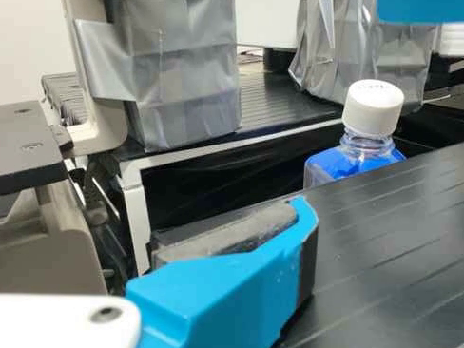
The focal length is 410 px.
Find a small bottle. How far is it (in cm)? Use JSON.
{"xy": [366, 148], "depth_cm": 29.9}
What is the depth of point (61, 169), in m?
0.235
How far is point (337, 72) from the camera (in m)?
0.402
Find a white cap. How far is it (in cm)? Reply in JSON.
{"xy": [375, 101], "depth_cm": 27.5}
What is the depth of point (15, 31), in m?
0.917
